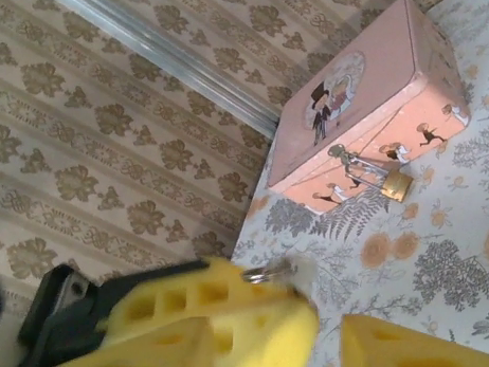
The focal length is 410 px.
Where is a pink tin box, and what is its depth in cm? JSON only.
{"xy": [387, 101], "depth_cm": 40.7}
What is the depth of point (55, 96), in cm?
73.2
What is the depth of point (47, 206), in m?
0.681
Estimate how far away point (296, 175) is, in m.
0.509
